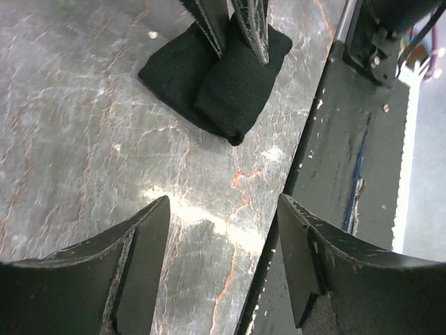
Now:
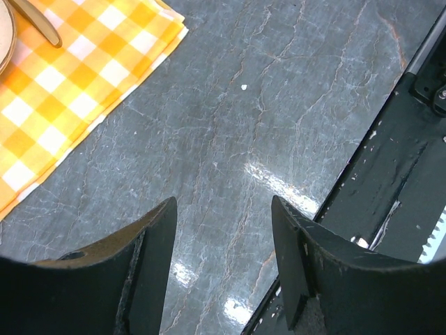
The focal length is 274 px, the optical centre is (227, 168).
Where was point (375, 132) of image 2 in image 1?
[321, 102]
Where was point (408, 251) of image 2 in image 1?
[383, 237]
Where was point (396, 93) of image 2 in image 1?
[332, 60]
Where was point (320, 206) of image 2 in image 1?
[280, 196]
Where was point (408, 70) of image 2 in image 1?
[337, 37]
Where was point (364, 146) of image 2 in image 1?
[314, 118]
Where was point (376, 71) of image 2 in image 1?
[308, 35]
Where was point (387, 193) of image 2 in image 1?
[347, 172]
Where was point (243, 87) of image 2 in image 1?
[152, 35]
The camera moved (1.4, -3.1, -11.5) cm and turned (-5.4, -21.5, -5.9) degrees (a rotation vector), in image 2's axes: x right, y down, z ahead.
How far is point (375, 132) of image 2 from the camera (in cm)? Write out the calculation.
In image 1: (321, 102)
Lens distortion: small
Corrected for the turn = (321, 102) rotated by (5.4, 21.5, 5.9) degrees = (477, 72)
Parallax in x = 477 - 375 = 102 px
Pixels from centre = 477 - 227 = 250 px
Depth = (focal length * move right - pixels from centre * move ahead) / parallax = (274 * 1.4 - 250 * (-11.5)) / 102 = (383.6 - (-2875)) / 102 = 3258.6 / 102 = 31.9 cm
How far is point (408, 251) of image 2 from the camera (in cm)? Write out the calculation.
In image 1: (383, 237)
Lens distortion: small
Corrected for the turn = (383, 237) rotated by (5.4, 21.5, 5.9) degrees = (548, 257)
Parallax in x = 548 - 408 = 140 px
Pixels from centre = 548 - 227 = 321 px
Depth = (focal length * move right - pixels from centre * move ahead) / parallax = (274 * 1.4 - 321 * (-11.5)) / 140 = (383.6 - (-3691.5)) / 140 = 4075.1 / 140 = 29.1 cm
